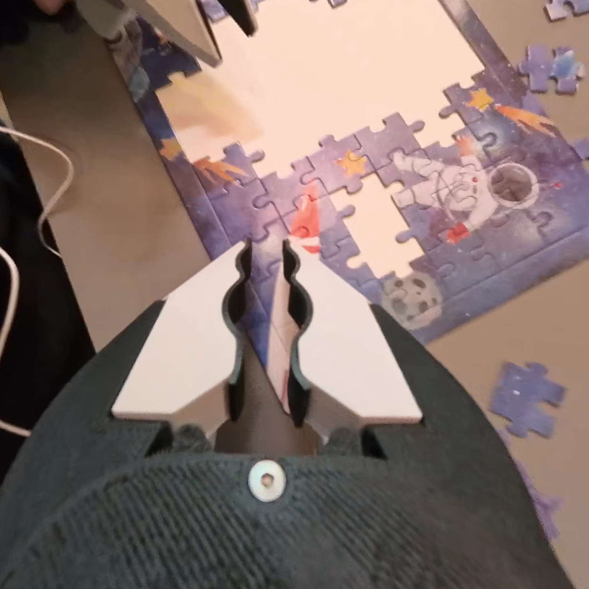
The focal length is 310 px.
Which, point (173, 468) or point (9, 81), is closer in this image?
point (173, 468)

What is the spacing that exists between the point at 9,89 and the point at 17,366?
0.557 ft

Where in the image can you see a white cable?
(7, 259)

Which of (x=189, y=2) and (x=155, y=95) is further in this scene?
(x=155, y=95)

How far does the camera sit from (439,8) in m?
0.189

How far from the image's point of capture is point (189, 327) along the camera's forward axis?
0.083 m

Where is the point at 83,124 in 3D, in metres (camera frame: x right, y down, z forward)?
(-0.130, -0.104, 0.168)

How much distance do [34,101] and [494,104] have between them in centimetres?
28.2

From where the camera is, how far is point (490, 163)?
184mm

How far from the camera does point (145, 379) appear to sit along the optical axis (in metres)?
0.070

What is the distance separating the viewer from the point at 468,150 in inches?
7.22

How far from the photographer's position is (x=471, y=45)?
0.619ft

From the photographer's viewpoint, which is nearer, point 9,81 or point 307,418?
point 307,418

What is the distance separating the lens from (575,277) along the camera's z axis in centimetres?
18.2

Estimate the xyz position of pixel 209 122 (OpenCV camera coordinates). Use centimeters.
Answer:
(-5.3, -10.5, 17.4)

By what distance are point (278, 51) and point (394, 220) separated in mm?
129

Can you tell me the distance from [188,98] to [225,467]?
0.200 meters

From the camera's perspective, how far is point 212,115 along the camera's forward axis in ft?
0.571
